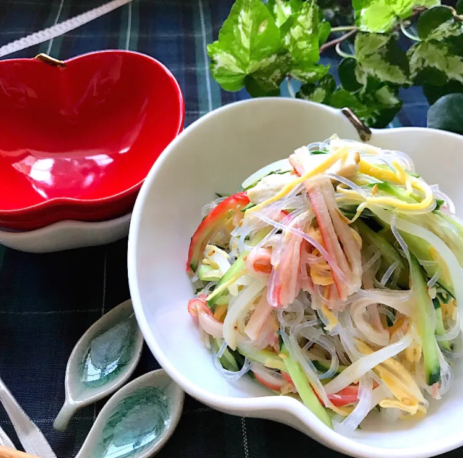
By my estimate, the ceramic spoon near (x=101, y=361) is 14.3in from the camera.
The range from the camera to the cucumber strip near (x=425, y=322) is 12.4in.
As the crow flies, the plant stem near (x=337, y=40) to the variegated green leaf near (x=380, y=59) is 1.7in.
